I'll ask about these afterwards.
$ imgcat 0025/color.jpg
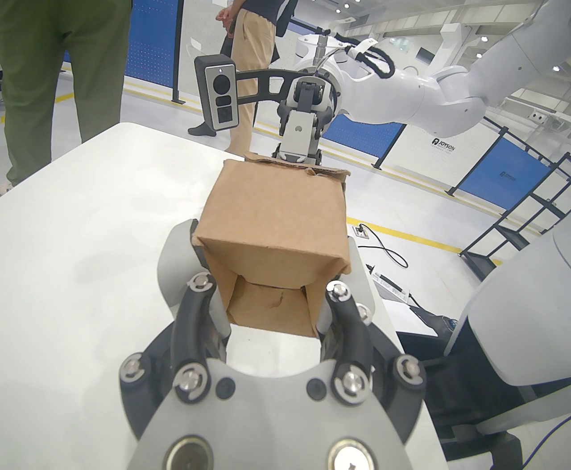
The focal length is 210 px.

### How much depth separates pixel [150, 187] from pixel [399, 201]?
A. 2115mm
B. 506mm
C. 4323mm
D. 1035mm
A.

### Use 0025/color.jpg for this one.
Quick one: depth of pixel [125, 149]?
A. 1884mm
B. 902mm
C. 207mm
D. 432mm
D.

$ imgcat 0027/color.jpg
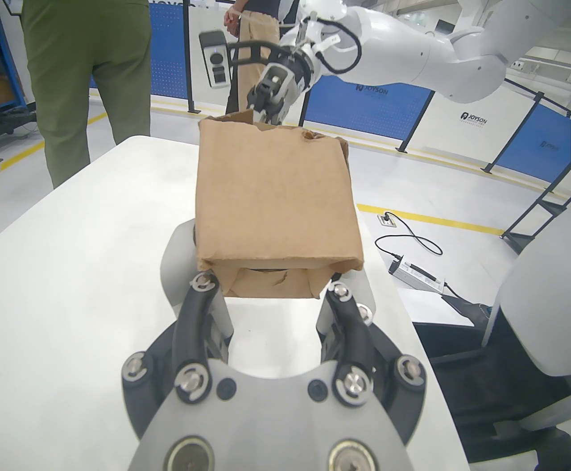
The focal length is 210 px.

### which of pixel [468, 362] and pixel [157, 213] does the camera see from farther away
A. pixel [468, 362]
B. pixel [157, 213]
A.

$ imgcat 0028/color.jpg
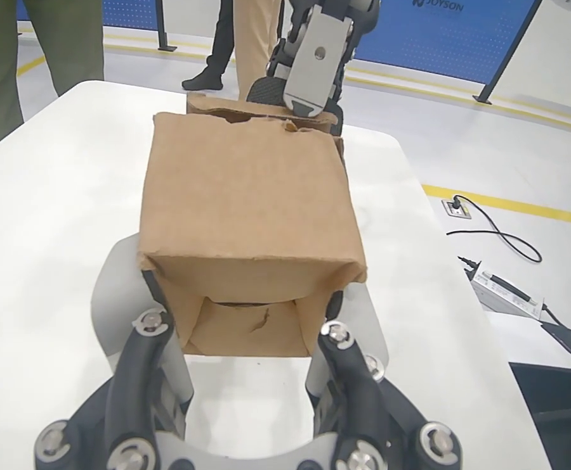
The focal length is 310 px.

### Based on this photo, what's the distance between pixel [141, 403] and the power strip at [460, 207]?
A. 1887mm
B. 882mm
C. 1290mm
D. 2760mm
A.

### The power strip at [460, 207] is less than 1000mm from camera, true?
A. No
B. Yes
A.

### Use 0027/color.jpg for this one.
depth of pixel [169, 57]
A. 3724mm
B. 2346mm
B.

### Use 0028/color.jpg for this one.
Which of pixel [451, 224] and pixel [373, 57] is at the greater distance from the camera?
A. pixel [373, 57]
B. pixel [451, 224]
A.

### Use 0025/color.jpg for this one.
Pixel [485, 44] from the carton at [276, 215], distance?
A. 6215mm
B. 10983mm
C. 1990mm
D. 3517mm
A.

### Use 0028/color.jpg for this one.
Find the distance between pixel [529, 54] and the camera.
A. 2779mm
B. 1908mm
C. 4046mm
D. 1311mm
A.

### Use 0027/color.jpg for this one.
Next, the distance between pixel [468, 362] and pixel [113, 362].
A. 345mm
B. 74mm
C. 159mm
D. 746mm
D.

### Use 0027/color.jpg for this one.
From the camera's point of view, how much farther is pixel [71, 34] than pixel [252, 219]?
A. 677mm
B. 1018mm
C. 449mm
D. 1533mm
C.

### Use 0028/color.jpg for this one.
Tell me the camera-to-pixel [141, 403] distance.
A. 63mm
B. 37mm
A.

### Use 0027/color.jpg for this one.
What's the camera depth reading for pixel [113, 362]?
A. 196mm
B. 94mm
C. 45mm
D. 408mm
A.

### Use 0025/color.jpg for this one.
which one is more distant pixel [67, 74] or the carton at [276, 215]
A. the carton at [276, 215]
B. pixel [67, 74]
B.

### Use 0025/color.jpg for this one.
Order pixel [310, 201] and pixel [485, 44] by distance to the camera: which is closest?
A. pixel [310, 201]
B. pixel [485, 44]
A.

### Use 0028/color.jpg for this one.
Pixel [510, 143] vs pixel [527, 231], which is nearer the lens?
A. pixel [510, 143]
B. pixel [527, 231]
B.

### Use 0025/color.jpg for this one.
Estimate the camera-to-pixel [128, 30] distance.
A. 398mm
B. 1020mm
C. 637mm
C.

